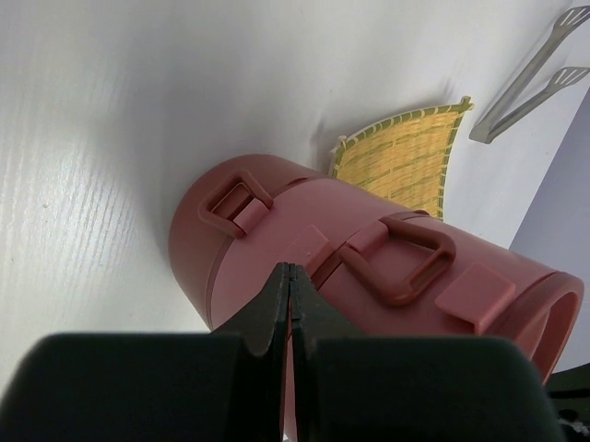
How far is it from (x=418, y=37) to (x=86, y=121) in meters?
0.323

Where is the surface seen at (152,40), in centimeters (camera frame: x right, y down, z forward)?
(-9.2, -11.7, 22.8)

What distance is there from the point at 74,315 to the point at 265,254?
176 mm

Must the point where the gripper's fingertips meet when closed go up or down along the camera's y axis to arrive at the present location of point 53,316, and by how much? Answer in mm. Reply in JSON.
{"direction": "down", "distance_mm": 47}

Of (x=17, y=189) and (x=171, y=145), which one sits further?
(x=171, y=145)

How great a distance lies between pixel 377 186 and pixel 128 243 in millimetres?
270

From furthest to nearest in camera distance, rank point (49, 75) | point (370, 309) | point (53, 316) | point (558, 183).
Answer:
point (558, 183), point (53, 316), point (49, 75), point (370, 309)

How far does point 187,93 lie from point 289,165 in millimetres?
88

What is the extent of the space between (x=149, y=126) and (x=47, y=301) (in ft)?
0.464

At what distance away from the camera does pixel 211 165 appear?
0.284m

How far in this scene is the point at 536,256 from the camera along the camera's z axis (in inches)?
31.82

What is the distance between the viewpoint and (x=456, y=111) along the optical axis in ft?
1.390

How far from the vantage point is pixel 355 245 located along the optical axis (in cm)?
15.8

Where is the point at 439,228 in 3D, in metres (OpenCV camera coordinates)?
(0.063, 0.002, 0.158)

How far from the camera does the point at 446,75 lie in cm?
42.1

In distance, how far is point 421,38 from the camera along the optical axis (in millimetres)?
373

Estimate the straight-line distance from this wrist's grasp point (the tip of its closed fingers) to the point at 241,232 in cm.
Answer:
5.7

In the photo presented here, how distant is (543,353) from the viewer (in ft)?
0.635

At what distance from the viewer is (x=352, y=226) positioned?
0.556 ft

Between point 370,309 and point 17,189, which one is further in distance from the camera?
point 17,189

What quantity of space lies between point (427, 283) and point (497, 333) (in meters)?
0.028

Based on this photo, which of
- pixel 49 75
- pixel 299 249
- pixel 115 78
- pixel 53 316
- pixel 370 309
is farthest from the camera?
pixel 53 316

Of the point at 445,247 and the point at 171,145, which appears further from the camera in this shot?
the point at 171,145

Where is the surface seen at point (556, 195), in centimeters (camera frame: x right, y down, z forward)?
(58.2, -6.4, 79.6)

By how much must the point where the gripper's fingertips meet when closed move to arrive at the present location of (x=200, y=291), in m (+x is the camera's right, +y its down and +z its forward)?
(-0.059, 0.023, 0.080)

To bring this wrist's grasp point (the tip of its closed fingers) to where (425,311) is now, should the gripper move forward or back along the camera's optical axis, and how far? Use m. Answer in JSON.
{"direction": "back", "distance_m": 0.020}

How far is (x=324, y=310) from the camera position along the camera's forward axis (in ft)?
0.305
